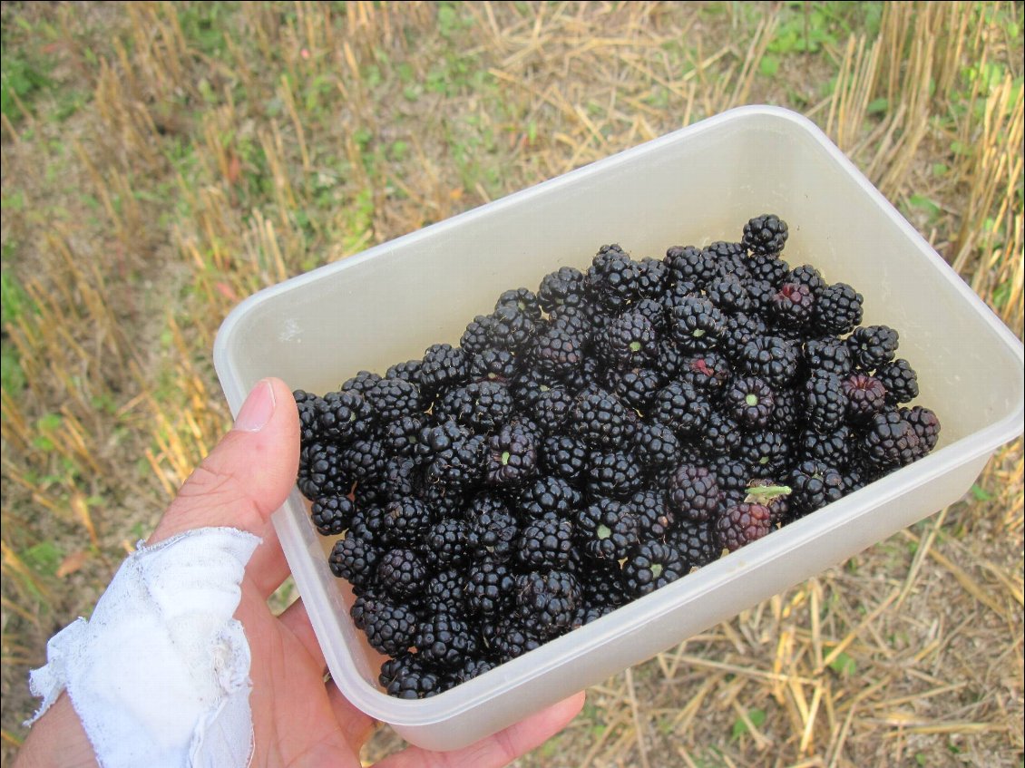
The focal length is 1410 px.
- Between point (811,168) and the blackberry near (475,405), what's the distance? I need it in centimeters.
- 13.1 cm.
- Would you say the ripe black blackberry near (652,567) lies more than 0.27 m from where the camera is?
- Yes.
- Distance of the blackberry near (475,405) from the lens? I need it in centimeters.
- 39.8 cm.
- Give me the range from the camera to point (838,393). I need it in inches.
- 15.4 in.
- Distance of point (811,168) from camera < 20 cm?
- No.
